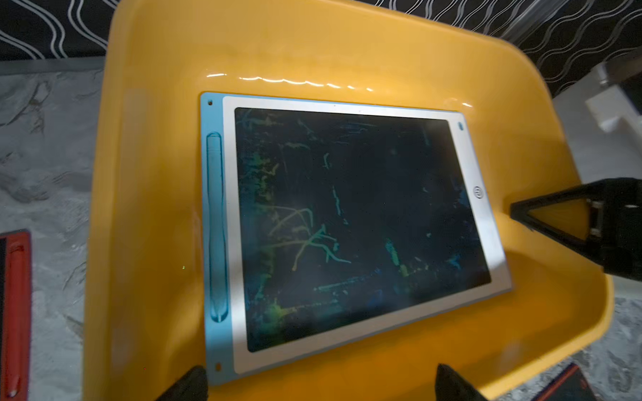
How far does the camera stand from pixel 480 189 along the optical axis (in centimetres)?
27.5

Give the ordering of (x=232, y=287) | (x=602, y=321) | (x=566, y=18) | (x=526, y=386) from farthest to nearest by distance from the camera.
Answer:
(x=566, y=18), (x=526, y=386), (x=602, y=321), (x=232, y=287)

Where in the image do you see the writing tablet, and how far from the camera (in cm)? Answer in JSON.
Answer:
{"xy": [356, 222], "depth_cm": 20.8}

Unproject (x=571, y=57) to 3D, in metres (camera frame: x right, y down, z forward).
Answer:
(0.579, -0.310, 0.530)

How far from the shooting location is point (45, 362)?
22.1 cm

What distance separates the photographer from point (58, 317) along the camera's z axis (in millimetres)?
226

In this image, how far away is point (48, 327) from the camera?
0.22m

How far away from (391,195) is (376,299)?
8.7 cm

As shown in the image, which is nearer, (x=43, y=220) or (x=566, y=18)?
(x=43, y=220)

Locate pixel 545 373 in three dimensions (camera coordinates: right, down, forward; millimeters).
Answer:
(323, 233, 351)

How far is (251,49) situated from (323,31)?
0.06 meters

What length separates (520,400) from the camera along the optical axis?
33.5 centimetres

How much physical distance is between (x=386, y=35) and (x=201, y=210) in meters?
0.20

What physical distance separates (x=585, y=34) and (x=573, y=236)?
0.55 metres

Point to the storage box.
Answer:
(152,172)

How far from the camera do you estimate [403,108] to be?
0.843 ft

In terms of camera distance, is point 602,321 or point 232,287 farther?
point 602,321

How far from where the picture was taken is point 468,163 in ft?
0.91

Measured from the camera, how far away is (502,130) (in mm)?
277
